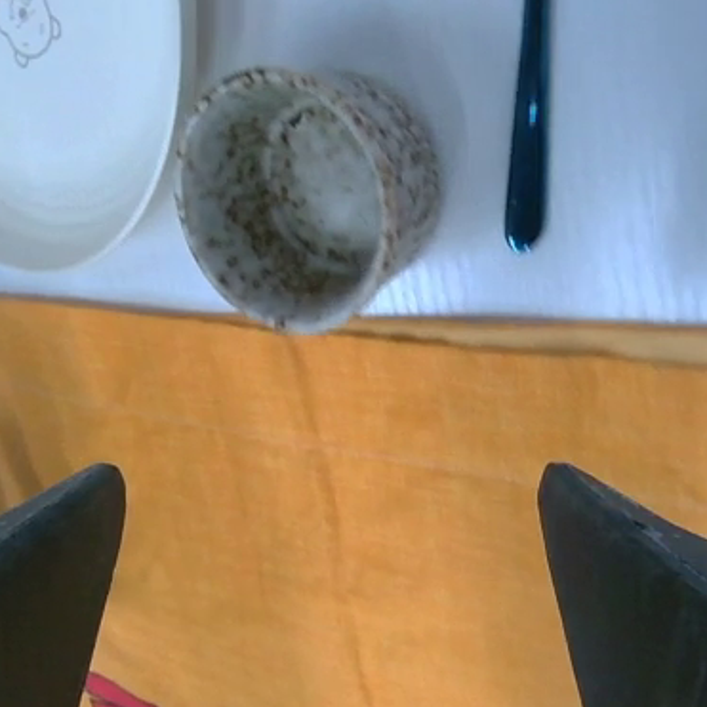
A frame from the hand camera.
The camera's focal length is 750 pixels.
With pixel x growing to the right, is the x of the blue utensil @ (528, 80) minus the x of the speckled cup @ (303, 195) positive or negative?

positive

Splitting the picture with one vertical line so the speckled cup @ (303, 195) and the blue utensil @ (528, 80) land on different sides, which side gets the speckled cup @ (303, 195): right or left?

left

If a gradient fades the image to black at its top edge, which of the speckled cup @ (303, 195) or the blue utensil @ (528, 80) would be dimmed more?

the blue utensil

